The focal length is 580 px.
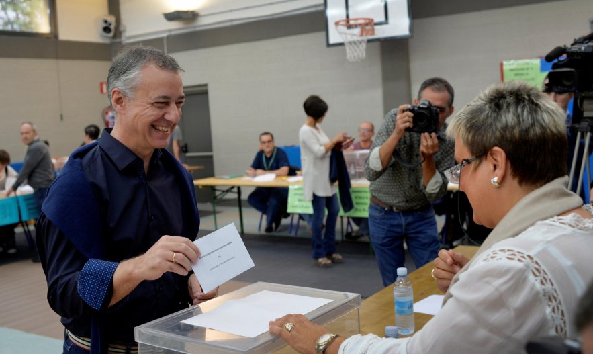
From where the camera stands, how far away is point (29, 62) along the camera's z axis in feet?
33.6

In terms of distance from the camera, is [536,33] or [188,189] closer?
[188,189]

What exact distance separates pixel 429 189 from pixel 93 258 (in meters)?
2.08

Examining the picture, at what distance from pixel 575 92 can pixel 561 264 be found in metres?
2.23

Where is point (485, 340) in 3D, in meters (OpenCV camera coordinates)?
(0.32, 0.28, 1.00)

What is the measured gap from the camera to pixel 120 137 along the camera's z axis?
156 centimetres

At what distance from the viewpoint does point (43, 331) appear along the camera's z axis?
13.8 ft

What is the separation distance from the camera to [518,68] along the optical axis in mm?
7595

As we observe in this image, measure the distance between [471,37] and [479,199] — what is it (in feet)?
23.6

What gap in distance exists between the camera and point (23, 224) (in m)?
6.97

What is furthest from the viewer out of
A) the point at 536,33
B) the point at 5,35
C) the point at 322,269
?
the point at 5,35

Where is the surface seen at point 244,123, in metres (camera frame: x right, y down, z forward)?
(-0.91, -0.94, 10.11)

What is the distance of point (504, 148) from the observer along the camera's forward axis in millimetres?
1211

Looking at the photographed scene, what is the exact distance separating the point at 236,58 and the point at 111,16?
10.3ft

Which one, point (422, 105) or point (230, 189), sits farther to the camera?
point (230, 189)

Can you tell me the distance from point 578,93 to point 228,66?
7774 millimetres

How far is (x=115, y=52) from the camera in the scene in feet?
38.0

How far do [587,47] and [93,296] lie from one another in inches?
100

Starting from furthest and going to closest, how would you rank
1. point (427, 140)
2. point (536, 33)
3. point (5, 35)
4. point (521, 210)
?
1. point (5, 35)
2. point (536, 33)
3. point (427, 140)
4. point (521, 210)

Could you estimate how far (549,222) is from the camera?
3.67 feet

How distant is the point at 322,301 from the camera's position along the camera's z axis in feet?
4.61

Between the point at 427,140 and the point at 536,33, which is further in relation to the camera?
the point at 536,33

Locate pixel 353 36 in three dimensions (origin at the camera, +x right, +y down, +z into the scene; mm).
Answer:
(799, -1969, 8174)
